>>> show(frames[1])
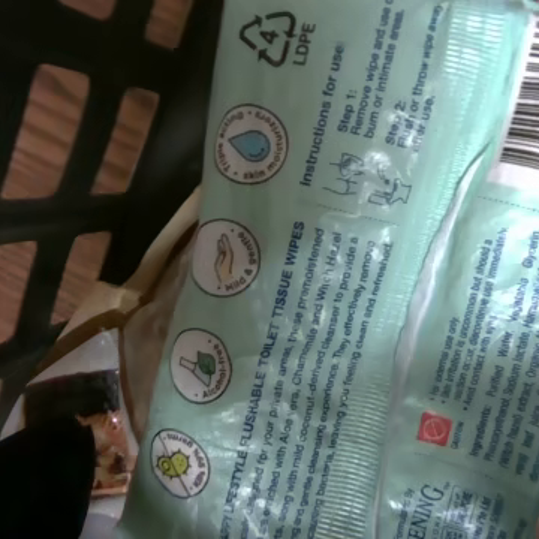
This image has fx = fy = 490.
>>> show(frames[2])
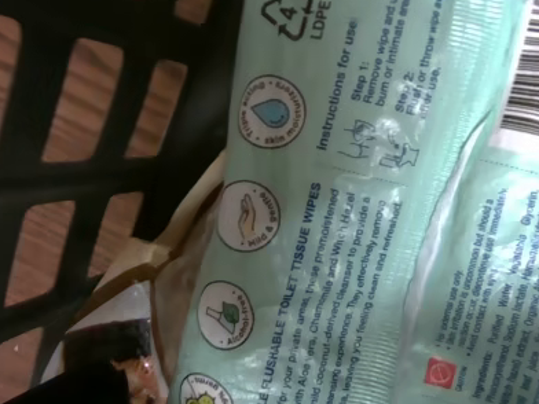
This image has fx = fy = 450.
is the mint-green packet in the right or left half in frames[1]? right
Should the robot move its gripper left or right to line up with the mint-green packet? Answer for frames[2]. right
